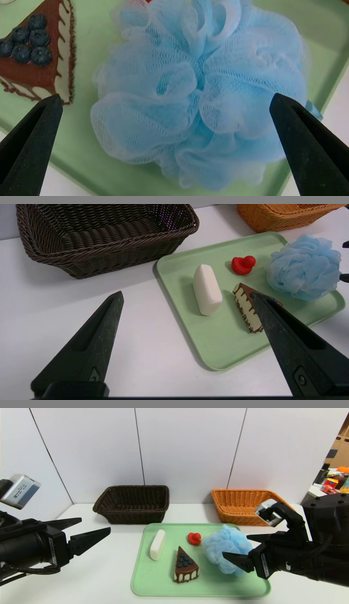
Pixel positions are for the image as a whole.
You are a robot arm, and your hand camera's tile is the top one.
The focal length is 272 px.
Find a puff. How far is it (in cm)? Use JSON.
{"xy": [202, 83], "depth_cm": 14.8}
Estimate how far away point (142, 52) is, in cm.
16.1
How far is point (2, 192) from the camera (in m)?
0.068
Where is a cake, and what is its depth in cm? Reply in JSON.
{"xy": [35, 52], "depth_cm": 21.0}
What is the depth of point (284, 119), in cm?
10.4
